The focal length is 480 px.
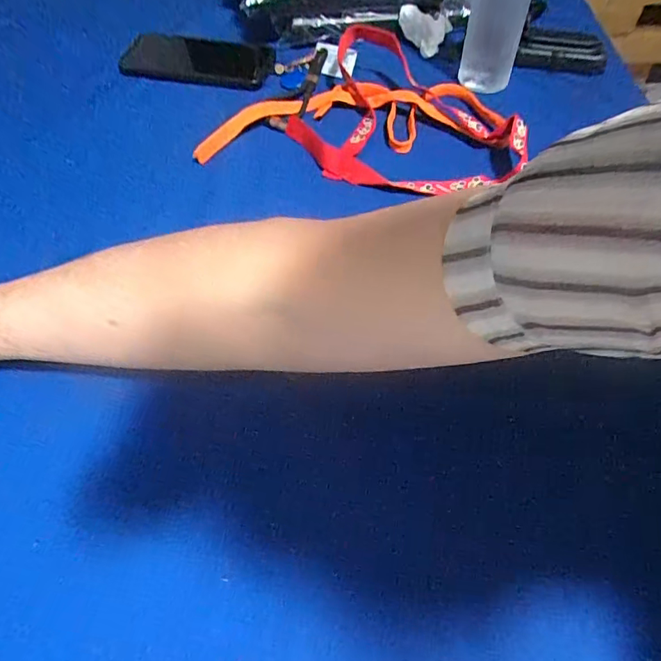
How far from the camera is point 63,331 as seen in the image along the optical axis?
0.947ft

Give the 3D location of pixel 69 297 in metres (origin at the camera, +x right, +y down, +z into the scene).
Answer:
(-0.145, -0.018, 0.278)

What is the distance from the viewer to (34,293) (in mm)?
285

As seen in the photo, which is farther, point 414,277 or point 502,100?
point 502,100

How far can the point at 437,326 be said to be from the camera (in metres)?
0.23

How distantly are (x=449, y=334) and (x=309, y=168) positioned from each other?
30.0 centimetres

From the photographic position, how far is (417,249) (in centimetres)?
21.9

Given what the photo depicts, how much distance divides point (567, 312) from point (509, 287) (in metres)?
0.03

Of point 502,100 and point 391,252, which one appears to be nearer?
point 391,252

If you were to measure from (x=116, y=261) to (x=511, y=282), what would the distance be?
206 mm

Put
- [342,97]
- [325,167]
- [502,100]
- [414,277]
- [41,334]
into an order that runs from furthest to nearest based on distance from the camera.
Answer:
1. [502,100]
2. [342,97]
3. [325,167]
4. [41,334]
5. [414,277]

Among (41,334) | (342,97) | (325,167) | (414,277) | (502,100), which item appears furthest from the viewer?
(502,100)

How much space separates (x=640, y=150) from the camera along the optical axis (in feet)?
0.56

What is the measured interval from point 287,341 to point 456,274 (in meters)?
0.10

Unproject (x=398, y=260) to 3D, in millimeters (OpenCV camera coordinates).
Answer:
(32, -32, 224)

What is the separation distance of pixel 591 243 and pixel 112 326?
0.24m

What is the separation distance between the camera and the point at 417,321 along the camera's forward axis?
9.15 inches

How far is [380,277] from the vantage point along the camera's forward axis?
23.0 centimetres

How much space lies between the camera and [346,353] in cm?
25.9

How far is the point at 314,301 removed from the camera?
24.7cm

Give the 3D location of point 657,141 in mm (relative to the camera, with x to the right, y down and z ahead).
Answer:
(118, -67, 170)

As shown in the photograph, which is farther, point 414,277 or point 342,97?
point 342,97

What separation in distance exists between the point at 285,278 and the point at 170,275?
0.06m
